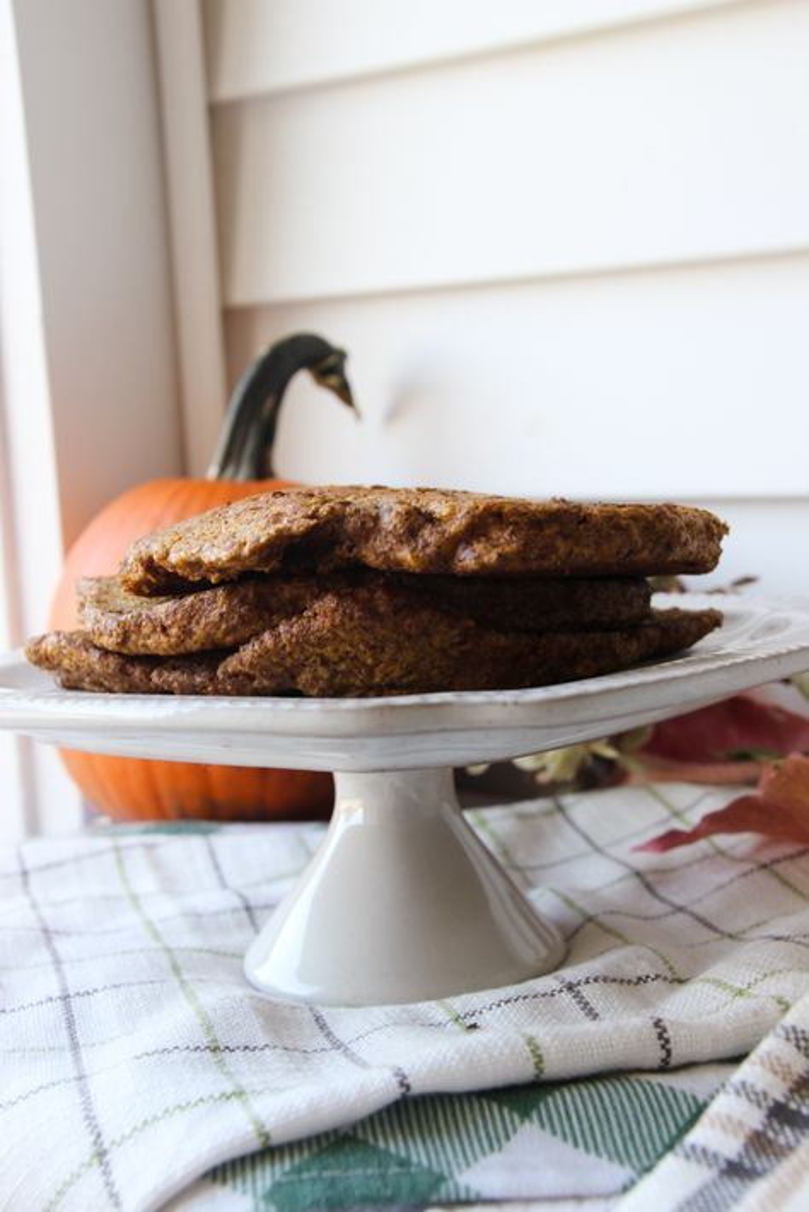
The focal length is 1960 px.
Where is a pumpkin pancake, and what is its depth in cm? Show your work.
Pixel: (374, 654)
Edge pixels: (36, 664), (717, 623)
Size in the image = sqrt((717 - 36)**2 + (664 - 623)**2) = 682 px
Actual size ~ 12.5 cm
Depth = focal length * actual size / size in the image = 1960 * 12.5 / 682 = 35.9 cm
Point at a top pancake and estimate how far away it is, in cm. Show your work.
Pixel: (424, 538)
Edge pixels: (132, 548), (726, 528)
Size in the image = sqrt((726 - 132)**2 + (548 - 528)**2) = 594 px
Actual size ~ 10.9 cm
Depth = focal length * actual size / size in the image = 1960 * 10.9 / 594 = 36.0 cm
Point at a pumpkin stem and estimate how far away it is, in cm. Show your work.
Pixel: (267, 403)
Edge pixels: (210, 478), (323, 340)
Size in the image = sqrt((323 - 210)**2 + (478 - 340)**2) = 178 px
Actual size ~ 5.4 cm
Depth = focal length * actual size / size in the image = 1960 * 5.4 / 178 = 59.5 cm
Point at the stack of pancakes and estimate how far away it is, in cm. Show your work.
Pixel: (386, 596)
Edge pixels: (28, 647), (714, 565)
Size in the image = sqrt((714 - 28)**2 + (647 - 565)**2) = 691 px
Actual size ~ 12.7 cm
Depth = focal length * actual size / size in the image = 1960 * 12.7 / 691 = 36.0 cm
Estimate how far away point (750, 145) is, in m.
0.544
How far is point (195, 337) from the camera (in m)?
0.672
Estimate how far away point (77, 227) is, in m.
0.626
